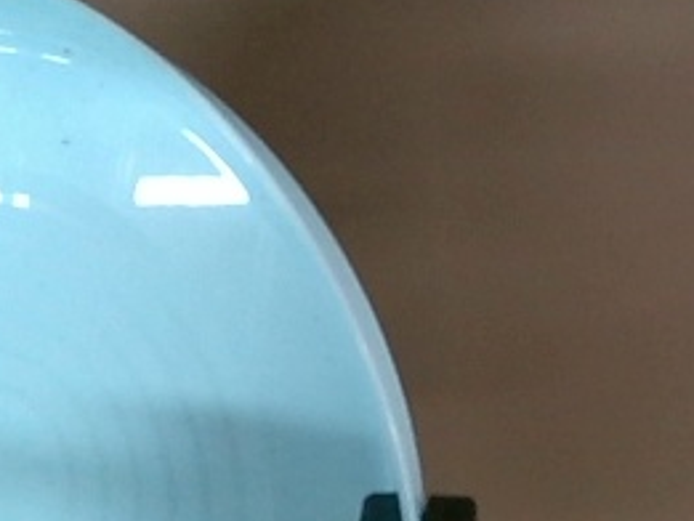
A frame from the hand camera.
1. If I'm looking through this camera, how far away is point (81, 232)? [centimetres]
Around 19.0 centimetres.
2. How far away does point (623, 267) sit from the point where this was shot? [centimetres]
Around 48.5 centimetres.
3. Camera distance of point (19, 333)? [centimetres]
Around 20.1 centimetres.
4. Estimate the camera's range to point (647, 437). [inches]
Around 20.5 inches.
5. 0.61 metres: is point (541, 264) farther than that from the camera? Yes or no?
No.
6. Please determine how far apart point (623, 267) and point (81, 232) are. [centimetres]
Around 34.5 centimetres.
